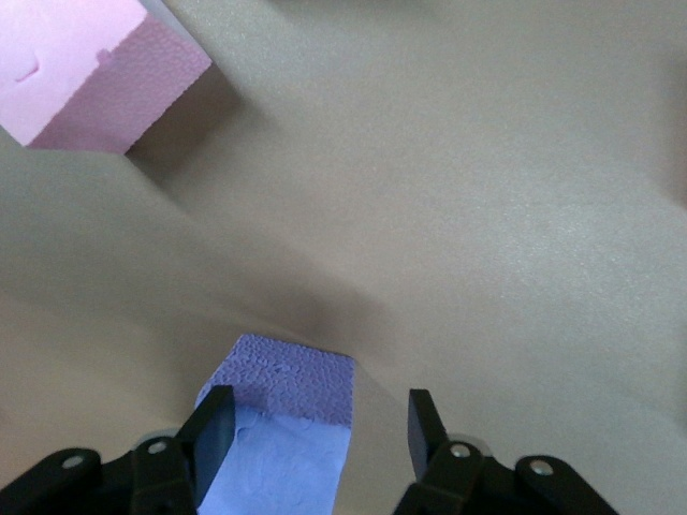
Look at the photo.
### If the purple cube located at (284, 402) should be pushed away from the pink cube located at (92, 71), do the fingers go on its right or left side in the camera image?
Left.

### In a horizontally flipped copy of this photo, which side of the purple cube located at (284, 402) would the pink cube located at (92, 71) be on: left or right?
Right.

